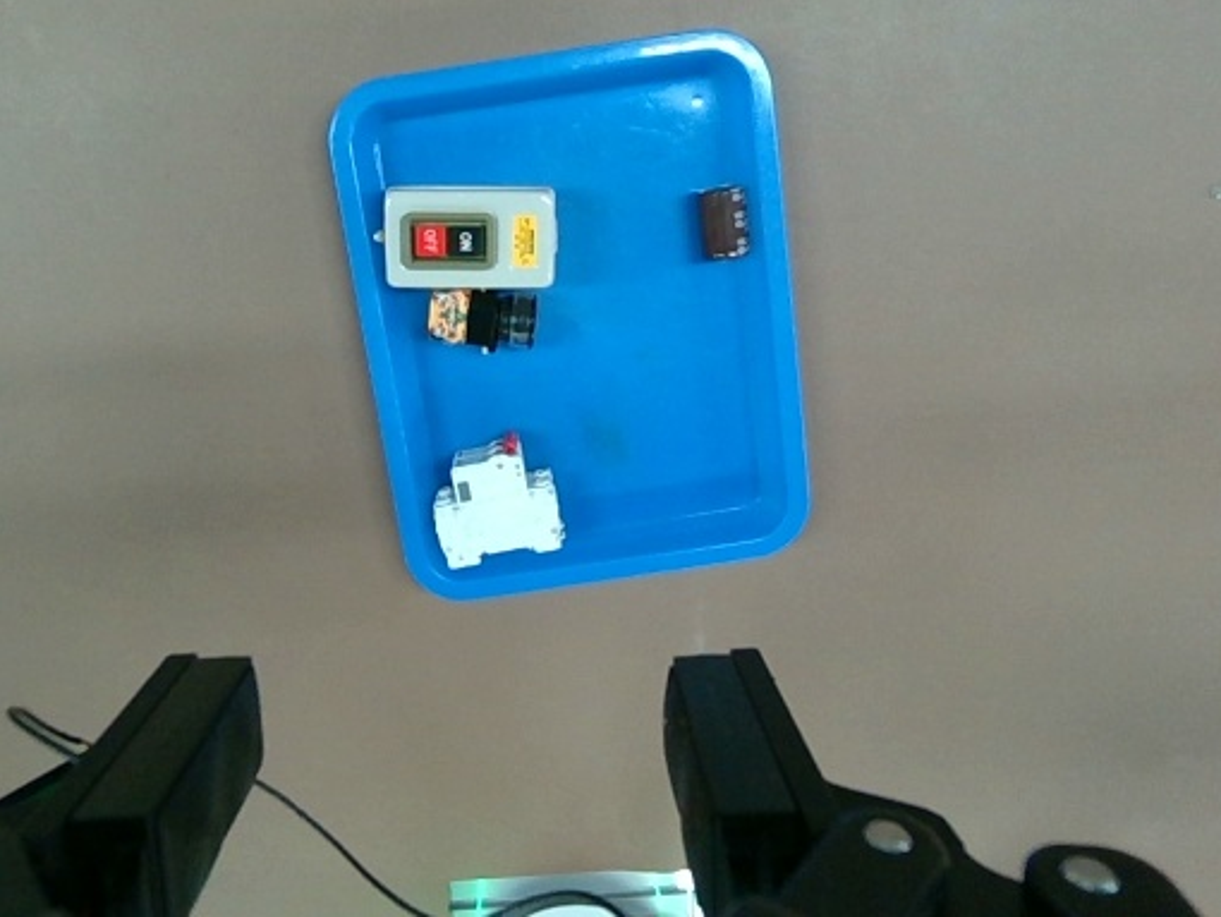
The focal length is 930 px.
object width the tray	26 cm.
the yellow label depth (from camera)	53 cm.
